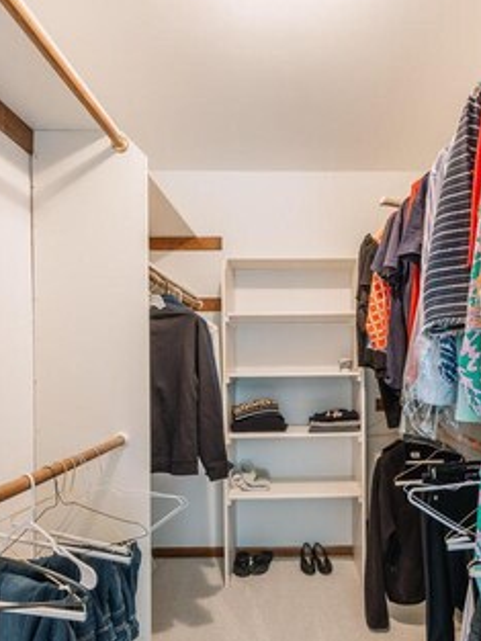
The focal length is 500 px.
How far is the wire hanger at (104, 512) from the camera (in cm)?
152.7
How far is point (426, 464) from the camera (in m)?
1.770
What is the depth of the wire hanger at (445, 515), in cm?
145.2
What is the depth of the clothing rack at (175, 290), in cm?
222.1
